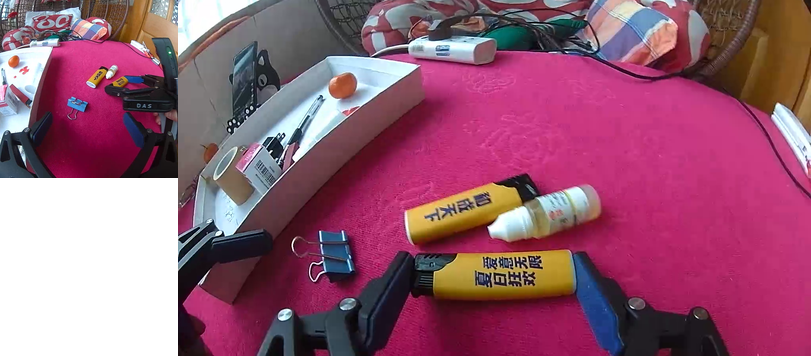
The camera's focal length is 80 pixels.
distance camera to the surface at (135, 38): 53.5 cm
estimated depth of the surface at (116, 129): 13.4 cm
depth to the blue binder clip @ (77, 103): 13.9 cm
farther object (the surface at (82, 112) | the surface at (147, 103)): The surface at (82, 112)
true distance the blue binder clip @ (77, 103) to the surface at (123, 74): 17.8 cm
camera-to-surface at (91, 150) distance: 10.5 cm
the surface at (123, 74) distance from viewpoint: 24.4 cm
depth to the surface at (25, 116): 11.3 cm
